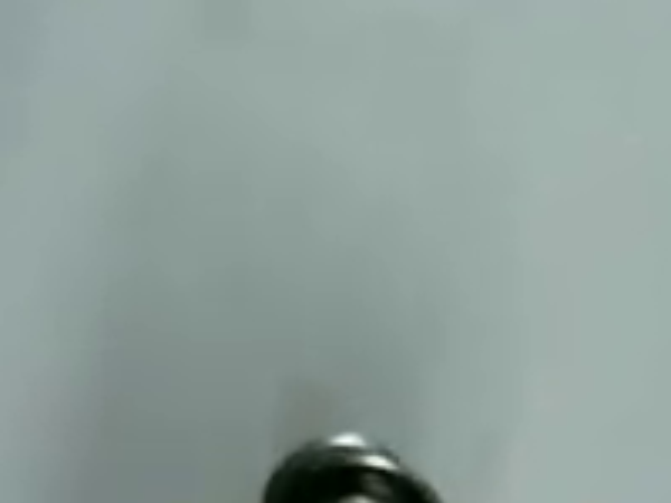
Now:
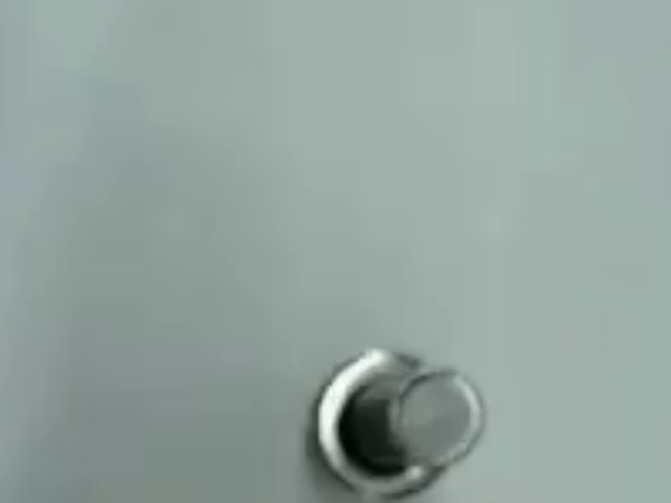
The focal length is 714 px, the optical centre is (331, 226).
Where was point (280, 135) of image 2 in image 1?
[275, 155]
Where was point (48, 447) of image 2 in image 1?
[9, 466]
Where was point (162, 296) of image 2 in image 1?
[134, 323]
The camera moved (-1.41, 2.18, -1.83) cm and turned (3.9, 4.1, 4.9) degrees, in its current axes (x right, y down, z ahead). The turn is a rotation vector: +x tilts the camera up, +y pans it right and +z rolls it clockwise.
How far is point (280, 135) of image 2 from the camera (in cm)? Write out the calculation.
Same point in image 1: (275, 155)
Lens distortion: small
With the camera's turn undone = (275, 155) rotated by (-3.9, -4.1, -4.9) degrees = (220, 211)
Parallax in y = 211 - 135 = 76 px
Pixels from centre = 211 - 226 = -15 px
Depth = (focal length * move down - pixels from centre * move ahead) / parallax = (714 * 2.18 - (-15) * (-1.83)) / 76 = (1556.52 - 27.45) / 76 = 1529.07 / 76 = 20.1 cm
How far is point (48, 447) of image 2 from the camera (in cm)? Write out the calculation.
Same point in image 1: (9, 466)
Lens distortion: too large to triangulate
Depth: about 17.0 cm
